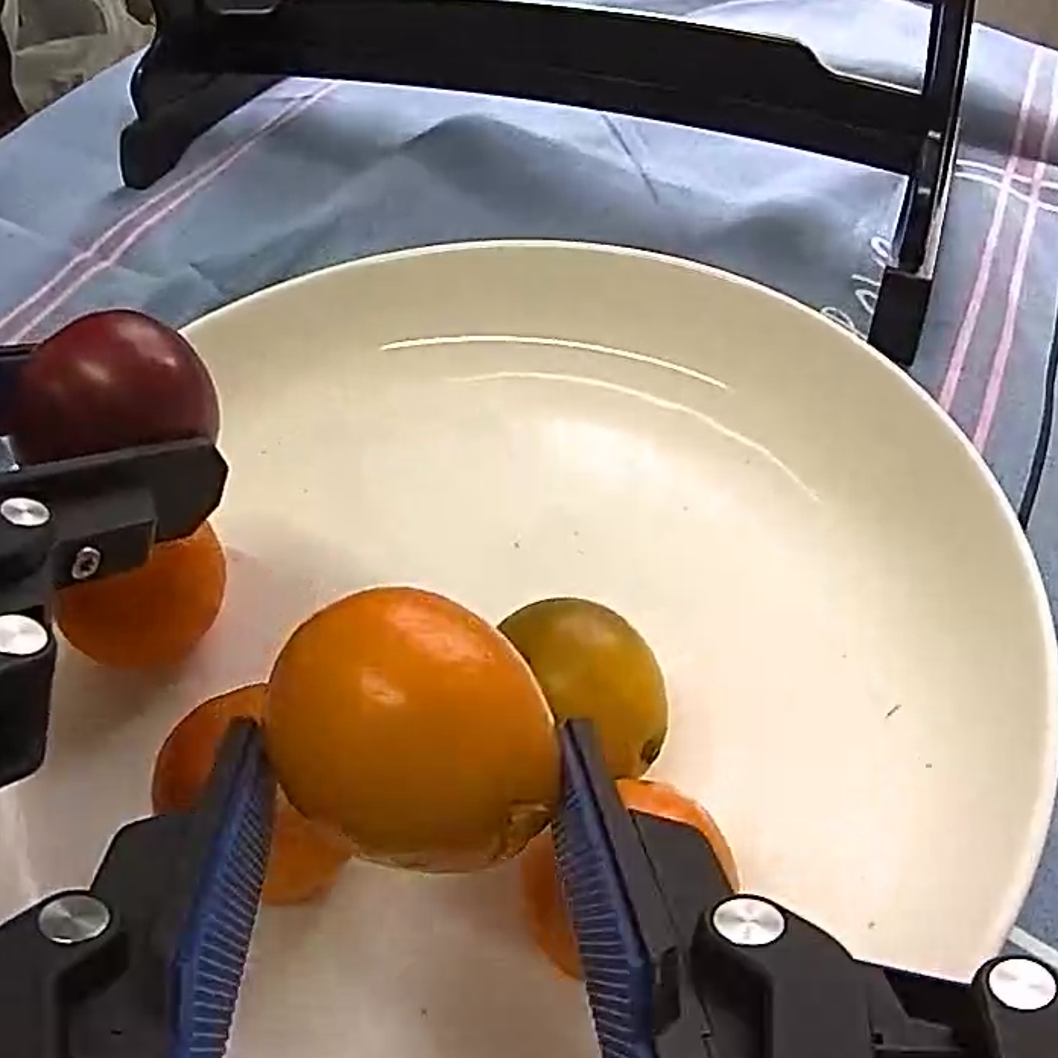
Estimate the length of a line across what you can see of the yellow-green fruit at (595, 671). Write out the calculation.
Physical span ≈ 3.6 cm
Endpoints: (550, 600), (653, 761)
Span in pixels = √((653 - 550)² + (761 - 600)²) = 191 px
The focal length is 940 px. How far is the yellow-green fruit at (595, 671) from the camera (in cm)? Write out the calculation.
Depth = focal length × physical span / span in pixels = 940 × 3.6 / 191 = 17.7 cm
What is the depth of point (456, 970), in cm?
16.4
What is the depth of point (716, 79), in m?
0.306
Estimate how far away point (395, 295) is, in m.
0.273
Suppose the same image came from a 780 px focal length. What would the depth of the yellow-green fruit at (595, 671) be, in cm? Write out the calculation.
Depth = focal length × physical span / span in pixels = 780 × 3.6 / 191 = 14.7 cm
